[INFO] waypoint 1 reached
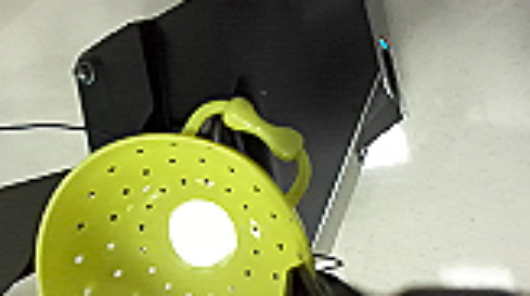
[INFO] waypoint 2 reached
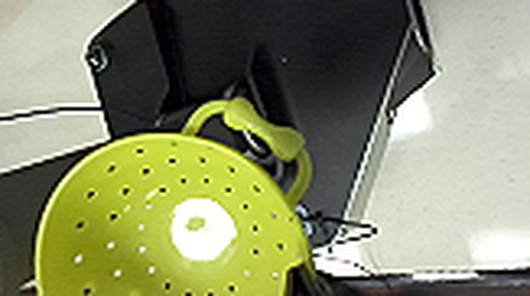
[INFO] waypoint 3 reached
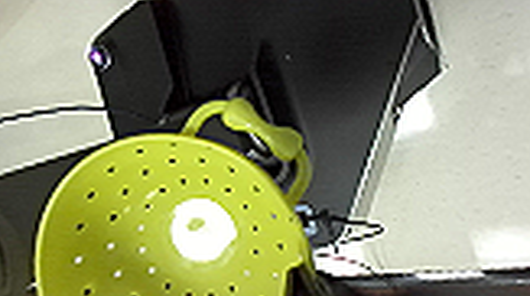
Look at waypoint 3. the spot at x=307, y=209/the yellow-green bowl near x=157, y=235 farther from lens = the spot at x=307, y=209
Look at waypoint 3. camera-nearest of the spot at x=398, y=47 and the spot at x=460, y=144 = the spot at x=398, y=47
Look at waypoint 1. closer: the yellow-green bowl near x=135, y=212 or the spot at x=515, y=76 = the yellow-green bowl near x=135, y=212
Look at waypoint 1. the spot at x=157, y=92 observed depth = 60.1 cm
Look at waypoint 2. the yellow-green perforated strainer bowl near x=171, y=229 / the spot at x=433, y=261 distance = 75.7 cm
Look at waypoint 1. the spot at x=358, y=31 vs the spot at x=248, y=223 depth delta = 25.6 cm
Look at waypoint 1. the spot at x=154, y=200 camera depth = 15.4 cm
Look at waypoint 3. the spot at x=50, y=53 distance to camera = 117.9 cm
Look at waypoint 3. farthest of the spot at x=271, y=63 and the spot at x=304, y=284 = the spot at x=271, y=63
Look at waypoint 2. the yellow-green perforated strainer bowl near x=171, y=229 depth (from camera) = 15.9 cm
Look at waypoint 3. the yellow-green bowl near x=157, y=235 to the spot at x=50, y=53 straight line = 137.7 cm
